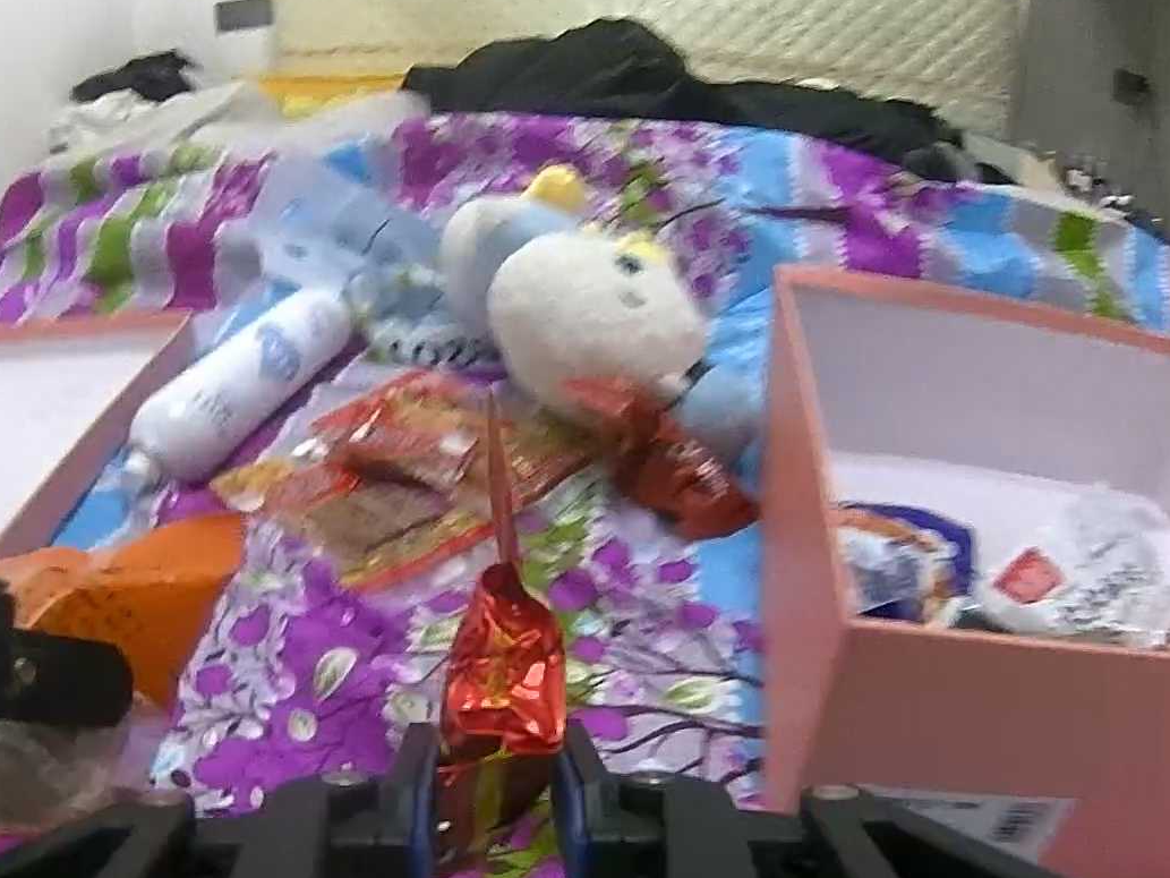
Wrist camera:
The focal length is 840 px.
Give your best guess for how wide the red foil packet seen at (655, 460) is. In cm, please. 4.9 centimeters.
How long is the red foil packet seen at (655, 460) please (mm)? 117 millimeters.
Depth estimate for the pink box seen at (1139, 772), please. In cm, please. 19.6 centimeters.
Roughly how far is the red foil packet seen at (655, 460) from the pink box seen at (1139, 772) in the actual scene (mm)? 299 millimeters.
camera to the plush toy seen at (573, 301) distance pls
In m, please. 0.446 meters.
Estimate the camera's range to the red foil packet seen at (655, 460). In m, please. 0.448 meters.
